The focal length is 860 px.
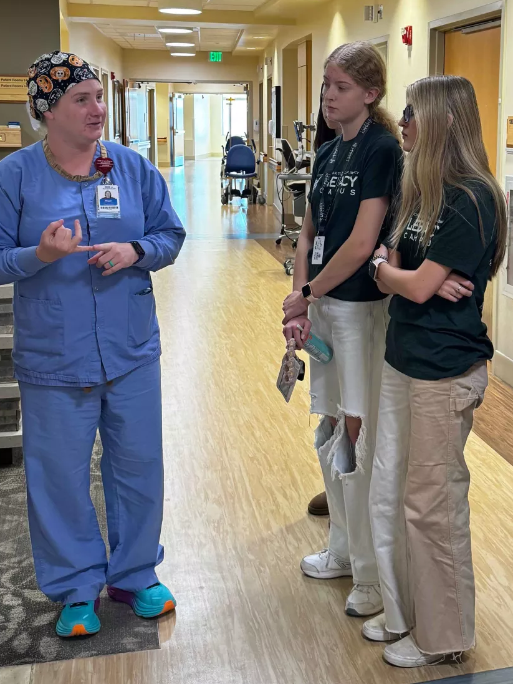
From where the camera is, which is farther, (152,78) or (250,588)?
(152,78)

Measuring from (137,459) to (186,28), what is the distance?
10.9m

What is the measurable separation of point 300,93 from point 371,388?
9.46 metres

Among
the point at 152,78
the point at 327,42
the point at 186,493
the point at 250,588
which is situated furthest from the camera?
the point at 152,78

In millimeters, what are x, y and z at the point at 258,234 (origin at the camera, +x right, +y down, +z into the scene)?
(35, -1418, 11289)

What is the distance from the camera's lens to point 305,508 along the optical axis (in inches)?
136

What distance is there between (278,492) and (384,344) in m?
1.25

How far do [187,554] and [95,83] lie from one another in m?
1.64

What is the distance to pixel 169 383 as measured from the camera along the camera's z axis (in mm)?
4939

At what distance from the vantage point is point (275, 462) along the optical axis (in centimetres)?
389

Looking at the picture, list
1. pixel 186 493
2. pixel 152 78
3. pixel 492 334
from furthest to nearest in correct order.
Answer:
pixel 152 78, pixel 492 334, pixel 186 493

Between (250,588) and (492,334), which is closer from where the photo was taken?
(250,588)

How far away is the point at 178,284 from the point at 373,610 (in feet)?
17.3

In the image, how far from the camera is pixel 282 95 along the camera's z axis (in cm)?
1249

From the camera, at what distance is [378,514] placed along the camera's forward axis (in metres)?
2.47

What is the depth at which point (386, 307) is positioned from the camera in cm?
259

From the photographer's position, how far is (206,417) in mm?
4414

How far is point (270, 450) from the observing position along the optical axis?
4.02 m

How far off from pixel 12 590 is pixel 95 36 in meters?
12.6

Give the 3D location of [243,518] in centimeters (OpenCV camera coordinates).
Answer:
(-4, 65, 339)

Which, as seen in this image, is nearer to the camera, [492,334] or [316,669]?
[316,669]

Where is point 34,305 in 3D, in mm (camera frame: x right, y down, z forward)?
(-610, -108, 2485)

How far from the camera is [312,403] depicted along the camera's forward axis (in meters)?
2.76
